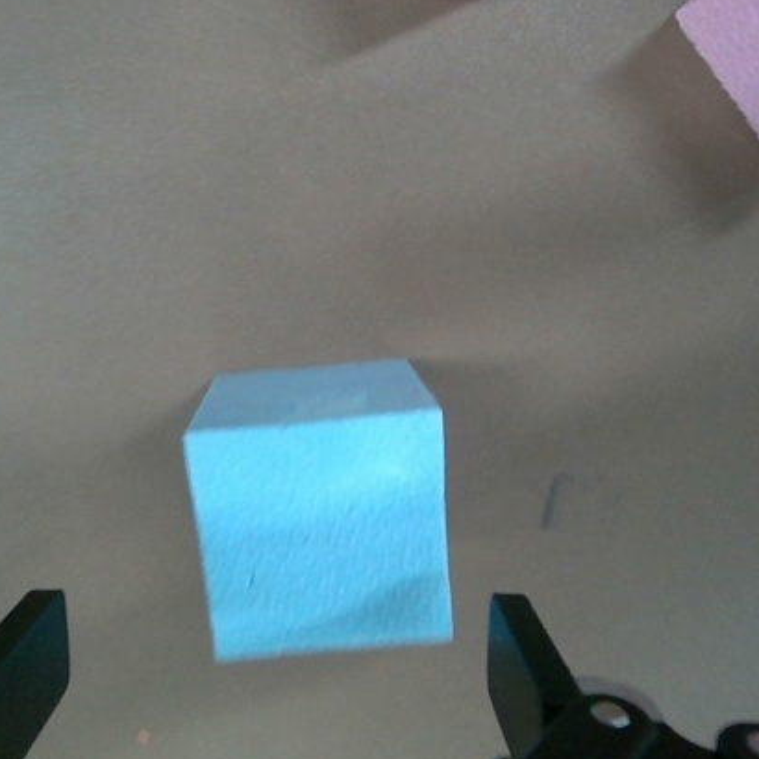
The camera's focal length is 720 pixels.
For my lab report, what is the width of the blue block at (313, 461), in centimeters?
5.7 cm.
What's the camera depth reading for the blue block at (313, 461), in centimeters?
16.3 cm.
